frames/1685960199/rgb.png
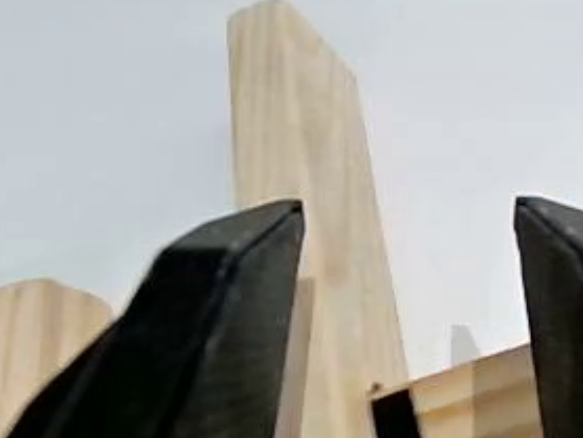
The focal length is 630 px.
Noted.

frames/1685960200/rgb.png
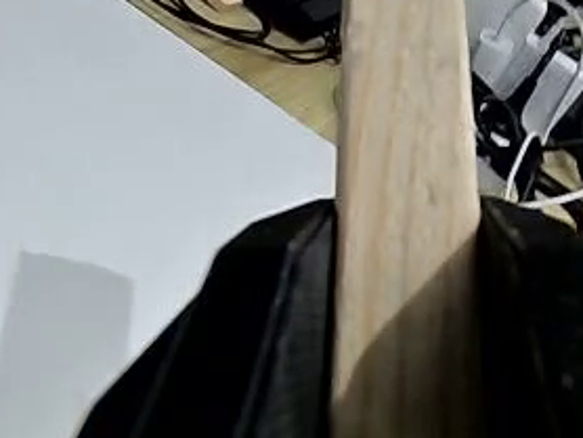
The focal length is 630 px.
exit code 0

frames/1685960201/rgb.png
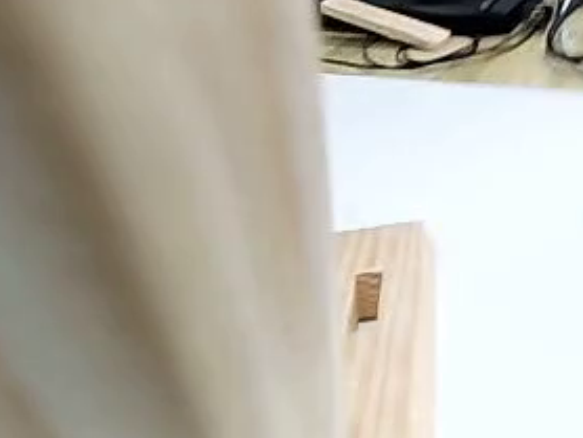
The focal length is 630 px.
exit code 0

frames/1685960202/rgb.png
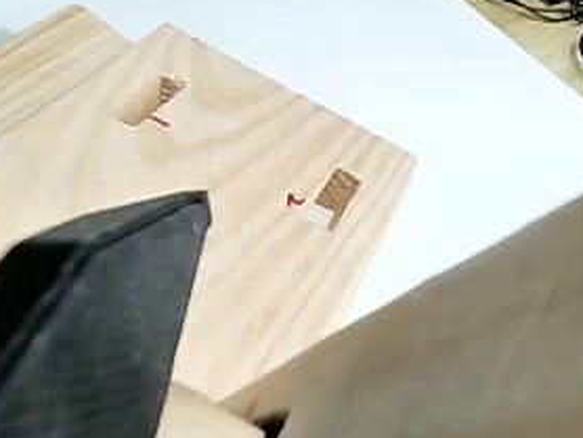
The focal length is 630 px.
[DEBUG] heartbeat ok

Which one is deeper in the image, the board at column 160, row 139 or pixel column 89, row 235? The board at column 160, row 139
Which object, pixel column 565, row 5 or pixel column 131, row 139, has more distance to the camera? Pixel column 565, row 5
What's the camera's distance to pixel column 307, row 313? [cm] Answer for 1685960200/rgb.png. 7.6 cm
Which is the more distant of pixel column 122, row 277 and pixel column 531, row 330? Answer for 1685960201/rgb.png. Pixel column 531, row 330
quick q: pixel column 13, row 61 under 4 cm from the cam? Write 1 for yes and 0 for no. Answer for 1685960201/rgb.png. 0
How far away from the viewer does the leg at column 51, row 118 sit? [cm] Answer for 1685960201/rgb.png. 6.9 cm
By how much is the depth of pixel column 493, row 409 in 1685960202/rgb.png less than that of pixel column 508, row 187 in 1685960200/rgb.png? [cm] 32.4 cm
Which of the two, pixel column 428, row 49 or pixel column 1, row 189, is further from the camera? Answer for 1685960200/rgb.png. Pixel column 1, row 189
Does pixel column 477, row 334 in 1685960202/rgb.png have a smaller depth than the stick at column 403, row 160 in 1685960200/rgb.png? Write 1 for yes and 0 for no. 1
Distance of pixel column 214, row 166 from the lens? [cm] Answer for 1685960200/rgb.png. 32.6 cm
